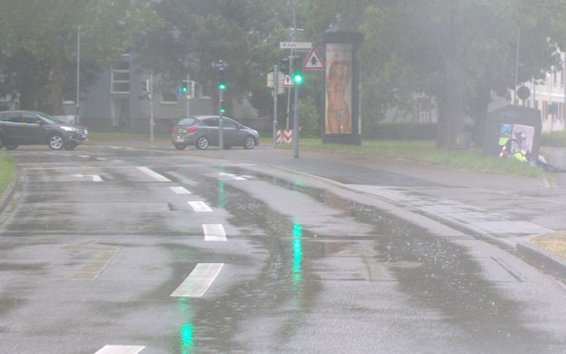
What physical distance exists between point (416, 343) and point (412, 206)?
1543cm

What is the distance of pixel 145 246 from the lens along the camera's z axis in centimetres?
1856

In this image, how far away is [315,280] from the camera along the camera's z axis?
181 feet

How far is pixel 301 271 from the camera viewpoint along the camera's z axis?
55.2 m

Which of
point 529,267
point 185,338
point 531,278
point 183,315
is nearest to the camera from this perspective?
point 185,338

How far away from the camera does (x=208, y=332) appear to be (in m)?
11.6

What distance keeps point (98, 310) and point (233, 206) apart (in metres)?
13.1

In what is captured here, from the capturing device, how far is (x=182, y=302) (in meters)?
13.2

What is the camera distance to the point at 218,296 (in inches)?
551

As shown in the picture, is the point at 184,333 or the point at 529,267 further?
the point at 529,267

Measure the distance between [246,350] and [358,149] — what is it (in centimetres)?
4559

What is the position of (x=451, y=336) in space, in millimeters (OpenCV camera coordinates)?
(1150, 1078, 11685)

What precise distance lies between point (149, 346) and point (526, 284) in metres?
5.09

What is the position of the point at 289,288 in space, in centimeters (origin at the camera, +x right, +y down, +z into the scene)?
(20, 355, 5525)

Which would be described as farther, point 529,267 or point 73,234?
point 73,234

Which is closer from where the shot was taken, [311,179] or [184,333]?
[184,333]

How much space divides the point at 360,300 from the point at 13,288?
9.37 feet

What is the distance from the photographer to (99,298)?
1356 cm

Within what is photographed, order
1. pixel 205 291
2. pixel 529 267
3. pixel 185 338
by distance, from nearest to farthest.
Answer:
pixel 185 338
pixel 205 291
pixel 529 267

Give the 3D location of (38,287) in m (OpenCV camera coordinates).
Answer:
(-1.97, 0.88, 13.91)

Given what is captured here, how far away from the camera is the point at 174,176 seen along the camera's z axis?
38.1 meters

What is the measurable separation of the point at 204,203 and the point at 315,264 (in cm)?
2798

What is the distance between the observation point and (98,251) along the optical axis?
58.1ft
